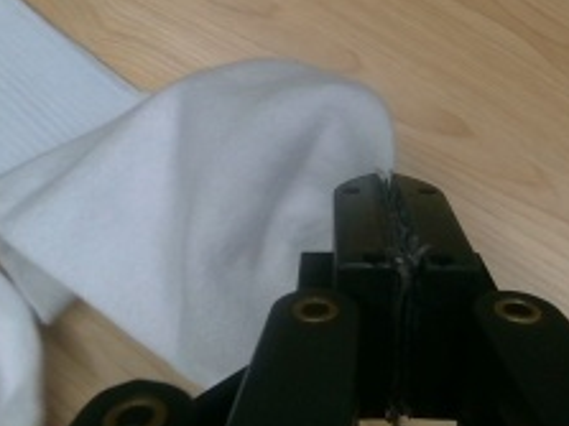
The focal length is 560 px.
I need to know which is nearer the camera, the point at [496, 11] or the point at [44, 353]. the point at [44, 353]
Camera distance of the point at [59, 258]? 184 millimetres
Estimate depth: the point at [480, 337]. 68 millimetres
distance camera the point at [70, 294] 189 millimetres
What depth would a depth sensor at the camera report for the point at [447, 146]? 210 millimetres
